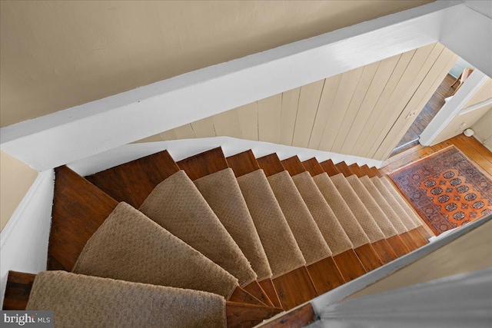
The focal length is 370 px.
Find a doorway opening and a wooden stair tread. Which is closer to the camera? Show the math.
Doorway opening: pixel (433, 106), depth ≈ 427.8 cm
Wooden stair tread: pixel (322, 267), depth ≈ 194.8 cm
Depths: 194.8 < 427.8
Closer to the camera: wooden stair tread
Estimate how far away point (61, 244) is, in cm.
146.1
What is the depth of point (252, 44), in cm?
152.8
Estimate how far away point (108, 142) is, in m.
1.547
